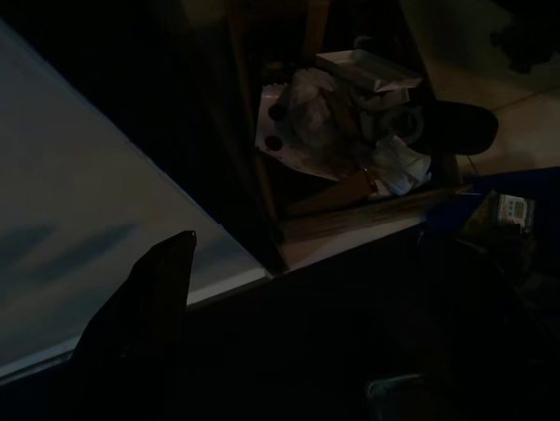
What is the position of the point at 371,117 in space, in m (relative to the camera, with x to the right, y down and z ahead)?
(0.145, -0.147, 0.593)

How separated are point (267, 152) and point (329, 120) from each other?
0.349 feet

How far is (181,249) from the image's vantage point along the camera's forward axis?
9.7 centimetres

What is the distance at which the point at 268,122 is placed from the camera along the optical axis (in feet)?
2.05

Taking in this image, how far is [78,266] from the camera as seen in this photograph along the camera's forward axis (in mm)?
293

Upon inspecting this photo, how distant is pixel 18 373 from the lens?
720 millimetres

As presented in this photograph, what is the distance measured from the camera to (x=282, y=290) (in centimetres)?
72.5

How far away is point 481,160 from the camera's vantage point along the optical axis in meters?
0.76

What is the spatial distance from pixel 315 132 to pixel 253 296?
0.34m

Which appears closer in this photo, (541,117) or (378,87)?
(378,87)

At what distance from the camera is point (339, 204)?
589 mm

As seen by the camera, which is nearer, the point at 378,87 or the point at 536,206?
the point at 378,87

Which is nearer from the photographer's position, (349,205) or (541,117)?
(349,205)

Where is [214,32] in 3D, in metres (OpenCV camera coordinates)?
(-0.150, -0.408, 0.864)

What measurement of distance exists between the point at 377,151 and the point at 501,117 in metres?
0.41

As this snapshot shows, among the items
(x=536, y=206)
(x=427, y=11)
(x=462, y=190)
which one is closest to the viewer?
(x=462, y=190)

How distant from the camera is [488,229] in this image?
2.237 ft

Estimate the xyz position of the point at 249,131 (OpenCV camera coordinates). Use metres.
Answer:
(-0.048, -0.125, 0.604)

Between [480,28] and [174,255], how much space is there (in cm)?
98.0

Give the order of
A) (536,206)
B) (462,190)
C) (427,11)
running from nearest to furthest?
(462,190)
(536,206)
(427,11)

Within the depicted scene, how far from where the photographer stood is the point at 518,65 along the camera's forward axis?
80.4cm

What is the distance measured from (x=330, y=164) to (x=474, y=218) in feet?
1.04

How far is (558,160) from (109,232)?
850 millimetres
